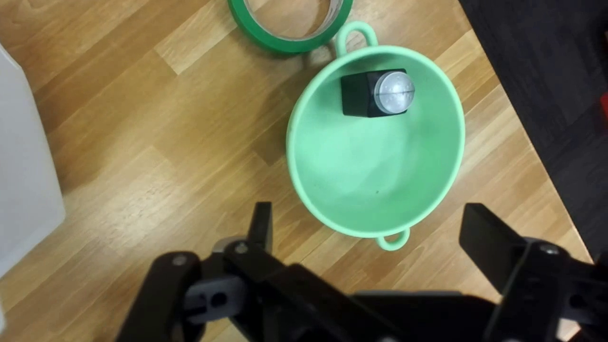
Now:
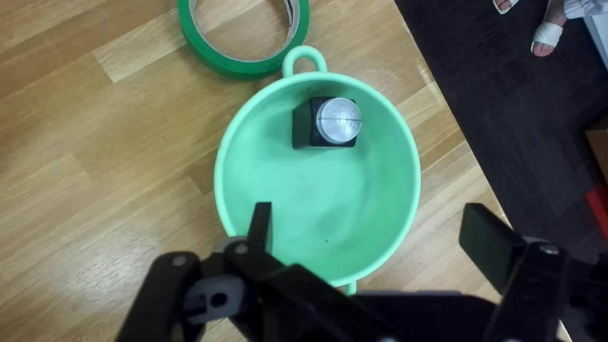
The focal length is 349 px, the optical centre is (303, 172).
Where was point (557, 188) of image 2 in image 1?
[572, 95]
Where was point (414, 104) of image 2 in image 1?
[453, 55]
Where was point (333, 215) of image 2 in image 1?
[381, 169]
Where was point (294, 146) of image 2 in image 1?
[345, 112]
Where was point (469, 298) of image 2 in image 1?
on the gripper
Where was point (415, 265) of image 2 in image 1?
[454, 203]
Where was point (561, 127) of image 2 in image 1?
[580, 29]
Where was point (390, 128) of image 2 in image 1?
[435, 89]
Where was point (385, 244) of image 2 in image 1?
[433, 193]
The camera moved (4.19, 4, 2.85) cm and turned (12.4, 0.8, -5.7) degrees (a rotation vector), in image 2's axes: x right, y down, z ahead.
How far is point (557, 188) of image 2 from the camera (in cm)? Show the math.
Same point in image 1: (572, 95)
Lens distortion: small
Corrected for the turn = (572, 95) rotated by (-12.4, -0.8, 5.7) degrees = (563, 198)
Shift in y = 198 - 188 = 10 px
Pixels from centre = 198 - 172 = 26 px
Depth = (focal length * move down - pixels from centre * move ahead) / shift = (349 * 4 - 26 * 2.85) / 10 = (1396 - 74.1) / 10 = 1321.9 / 10 = 132.2 cm
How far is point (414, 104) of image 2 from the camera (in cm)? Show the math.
Same point in image 1: (453, 55)
Lens distortion: small
Corrected for the turn = (453, 55) rotated by (-12.4, -0.8, 5.7) degrees = (448, 149)
Shift in y = 149 - 104 = 45 px
Pixels from centre = 149 - 172 = -23 px
Depth = (focal length * move down - pixels from centre * move ahead) / shift = (349 * 4 - (-23) * 2.85) / 45 = (1396 - (-65.55)) / 45 = 1461.55 / 45 = 32.5 cm
